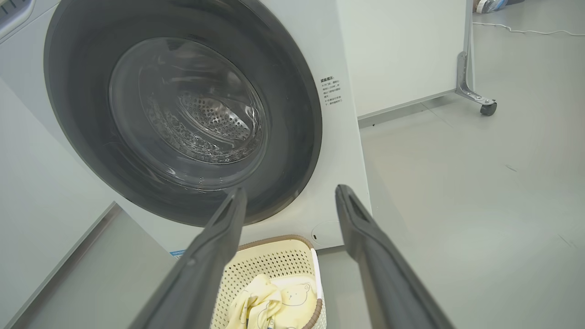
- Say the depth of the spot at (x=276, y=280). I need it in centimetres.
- Looks like 61.1 cm.
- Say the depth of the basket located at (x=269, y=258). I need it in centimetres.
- Looks like 58.8 cm.
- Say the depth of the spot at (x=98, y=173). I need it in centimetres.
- Looks like 44.7 cm.
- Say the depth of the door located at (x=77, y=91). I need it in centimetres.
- Looks like 36.7 cm.
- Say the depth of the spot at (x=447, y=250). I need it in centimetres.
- Looks like 54.5 cm.
